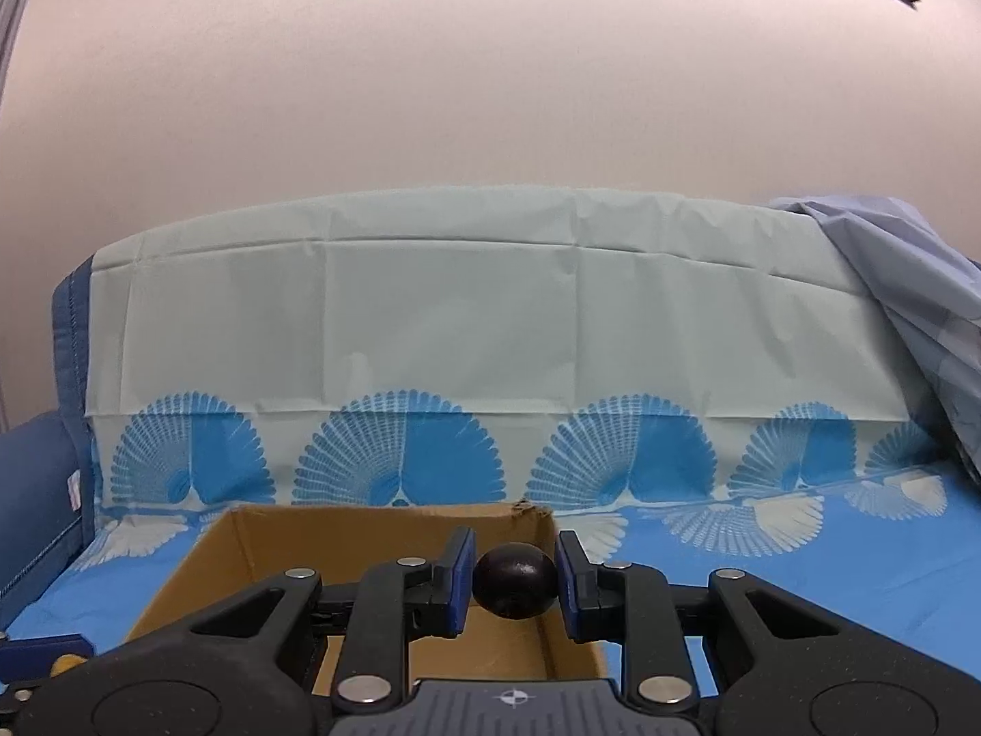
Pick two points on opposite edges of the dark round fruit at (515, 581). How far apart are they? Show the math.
True span: about 2.0 cm
Opposite edges: (515, 543), (515, 619)
Apparent span = 619 - 543 = 76 px
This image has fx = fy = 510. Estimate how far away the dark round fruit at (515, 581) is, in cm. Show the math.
Depth = focal length * true span / apparent span = 510 * 2.0 / 76 = 13.4 cm
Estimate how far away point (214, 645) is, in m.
0.060
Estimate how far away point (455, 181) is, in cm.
73.7
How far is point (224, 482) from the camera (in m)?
0.604
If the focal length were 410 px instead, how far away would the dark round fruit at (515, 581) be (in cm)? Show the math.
Depth = focal length * true span / apparent span = 410 * 2.0 / 76 = 10.8 cm
